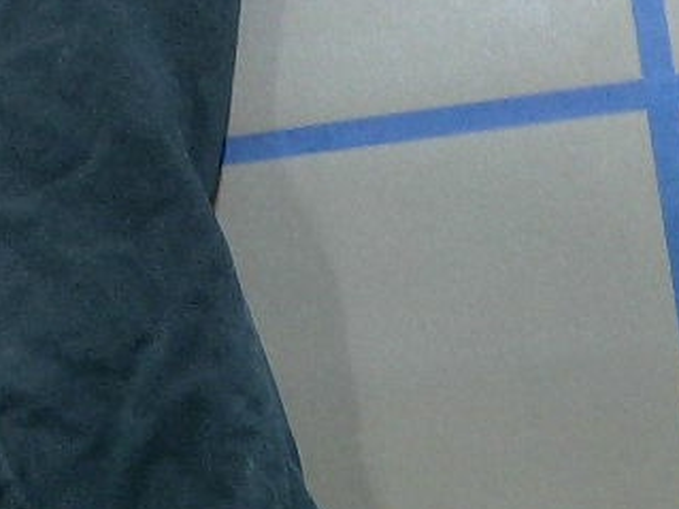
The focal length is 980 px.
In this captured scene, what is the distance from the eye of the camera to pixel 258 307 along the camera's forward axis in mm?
332

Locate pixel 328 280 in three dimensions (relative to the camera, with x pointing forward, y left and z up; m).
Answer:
(0.330, 0.004, -0.009)

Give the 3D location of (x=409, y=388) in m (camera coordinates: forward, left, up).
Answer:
(0.323, -0.022, -0.044)

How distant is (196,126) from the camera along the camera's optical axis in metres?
0.333

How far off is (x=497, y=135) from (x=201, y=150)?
0.099 meters

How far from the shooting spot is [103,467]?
12.78 inches

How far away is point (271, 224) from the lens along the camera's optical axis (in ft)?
1.100

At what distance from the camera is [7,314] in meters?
0.332

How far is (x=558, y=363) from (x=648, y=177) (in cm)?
6.6

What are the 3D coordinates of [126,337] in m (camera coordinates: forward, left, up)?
(0.330, 0.072, -0.028)

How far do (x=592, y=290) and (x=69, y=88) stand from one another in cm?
18.8

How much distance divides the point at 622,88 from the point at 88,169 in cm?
17.9

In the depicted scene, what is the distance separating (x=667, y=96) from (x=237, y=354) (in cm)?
16.2

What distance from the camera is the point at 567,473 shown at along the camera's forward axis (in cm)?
31.5

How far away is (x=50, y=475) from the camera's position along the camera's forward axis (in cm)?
32.5

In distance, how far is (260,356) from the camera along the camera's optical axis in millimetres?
326

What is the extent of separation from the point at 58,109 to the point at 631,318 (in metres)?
0.203

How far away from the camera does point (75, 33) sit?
1.115ft
